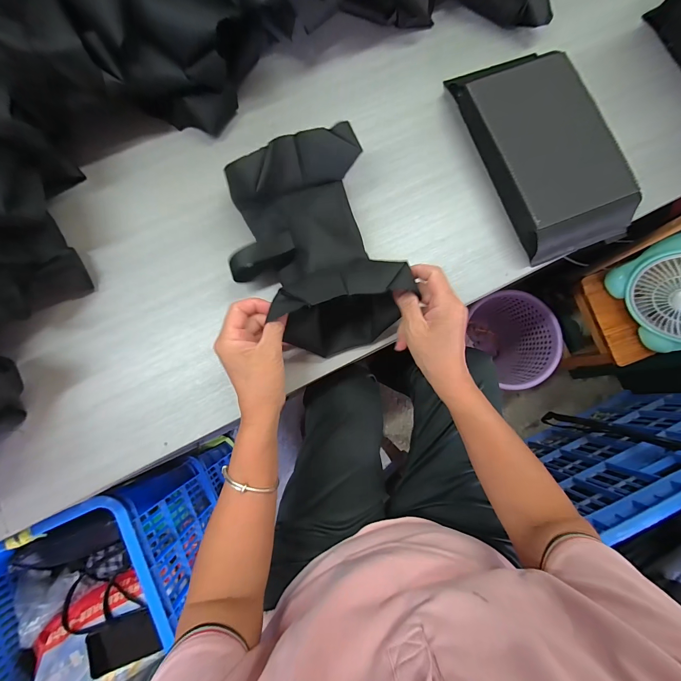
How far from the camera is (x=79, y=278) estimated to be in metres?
0.392

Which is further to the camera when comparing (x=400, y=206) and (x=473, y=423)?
(x=400, y=206)

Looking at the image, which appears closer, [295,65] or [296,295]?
[296,295]

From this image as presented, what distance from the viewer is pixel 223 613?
29.8 cm

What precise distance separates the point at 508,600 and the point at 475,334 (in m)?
1.011

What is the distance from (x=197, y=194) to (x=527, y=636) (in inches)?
21.85

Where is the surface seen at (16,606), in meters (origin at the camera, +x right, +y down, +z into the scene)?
(-0.649, 0.532, 0.635)

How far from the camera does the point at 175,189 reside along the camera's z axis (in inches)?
17.01

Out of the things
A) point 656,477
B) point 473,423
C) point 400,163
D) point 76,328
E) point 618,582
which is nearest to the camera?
point 618,582

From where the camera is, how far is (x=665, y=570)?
1.708 ft

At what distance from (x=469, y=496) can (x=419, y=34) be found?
0.688 metres

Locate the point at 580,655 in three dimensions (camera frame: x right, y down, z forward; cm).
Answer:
(14.9, 19.5, 19.7)

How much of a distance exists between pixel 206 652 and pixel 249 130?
57.7 cm

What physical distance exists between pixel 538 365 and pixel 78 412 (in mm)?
1033

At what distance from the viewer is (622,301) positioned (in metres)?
0.731

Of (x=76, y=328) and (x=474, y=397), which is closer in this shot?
(x=474, y=397)

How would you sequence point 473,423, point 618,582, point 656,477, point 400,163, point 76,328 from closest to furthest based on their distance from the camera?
1. point 618,582
2. point 473,423
3. point 76,328
4. point 400,163
5. point 656,477

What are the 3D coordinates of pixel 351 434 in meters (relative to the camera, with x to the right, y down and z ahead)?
(0.016, 0.139, 0.468)

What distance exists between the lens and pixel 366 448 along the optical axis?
48.4 centimetres

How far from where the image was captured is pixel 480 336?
1.161 meters

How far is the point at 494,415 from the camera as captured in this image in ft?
1.135

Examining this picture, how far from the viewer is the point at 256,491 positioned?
0.333 meters

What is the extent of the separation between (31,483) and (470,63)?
2.649 ft
